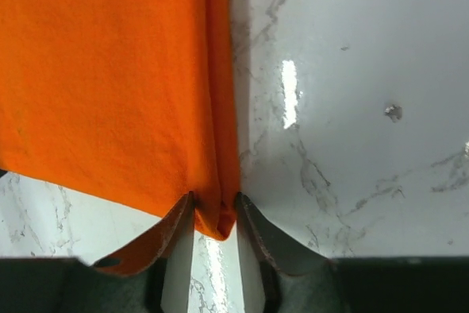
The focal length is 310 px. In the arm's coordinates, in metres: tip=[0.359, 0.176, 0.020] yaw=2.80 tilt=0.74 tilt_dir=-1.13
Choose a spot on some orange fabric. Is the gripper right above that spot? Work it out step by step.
Orange fabric: at (99, 67)
Going straight down, the gripper lands at: (215, 202)
Offset right in the picture ≈ -0.066 m
Offset up in the picture ≈ 0.061 m
Picture right, in the arm's axes = (cos(yaw), sin(yaw)) = (cos(2.80), sin(2.80)) = (-0.942, 0.335)
Picture up, in the arm's axes = (-sin(yaw), cos(yaw)) = (-0.335, -0.942)
Move = offset right · picture right + offset up · picture up = -0.066 · (-0.942, 0.335) + 0.061 · (-0.335, -0.942) = (0.042, -0.080) m
Goal = tip + move = (0.359, 0.176) + (0.042, -0.080) = (0.401, 0.096) m
Length of the move = √(0.042² + (-0.080)²) = 0.090 m
Lined up (within 0.02 m)? 0.090 ≥ 0.02, so no
